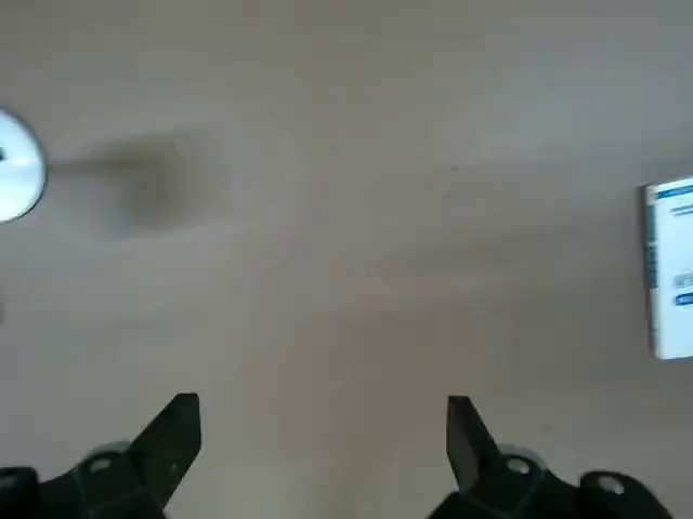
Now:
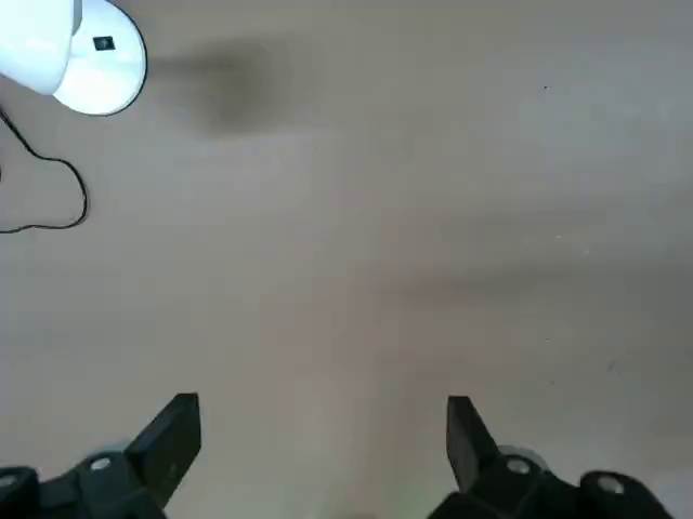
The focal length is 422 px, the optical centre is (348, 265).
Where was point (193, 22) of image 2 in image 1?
[90, 125]
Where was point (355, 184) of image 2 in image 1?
[272, 276]
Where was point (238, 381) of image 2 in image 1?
hidden
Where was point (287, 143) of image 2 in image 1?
[198, 239]
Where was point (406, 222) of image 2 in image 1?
[327, 309]
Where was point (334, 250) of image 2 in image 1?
[256, 341]
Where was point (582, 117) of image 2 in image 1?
[493, 197]
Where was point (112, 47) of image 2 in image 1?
[3, 157]
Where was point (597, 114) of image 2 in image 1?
[508, 193]
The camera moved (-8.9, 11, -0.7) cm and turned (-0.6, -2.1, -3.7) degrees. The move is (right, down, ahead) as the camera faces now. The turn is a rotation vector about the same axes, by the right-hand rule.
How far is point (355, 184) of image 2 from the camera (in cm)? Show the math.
Match in image 1: (272, 276)
Lens distortion: small
With the camera's turn undone = (272, 276) rotated by (0.6, 2.1, 3.7) degrees = (287, 267)
Shift in y = 267 - 184 = 83 px
Pixels from centre = 267 - 265 = 2 px
Depth = (focal length · move down - pixels from centre · move ahead) / shift = (422 · 11 - 2 · (-0.7)) / 83 = (4642 - (-1.4)) / 83 = 4643.4 / 83 = 55.9 cm
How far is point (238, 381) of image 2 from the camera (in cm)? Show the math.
Match in image 1: hidden, so can't triangulate
Depth ≈ 62.2 cm
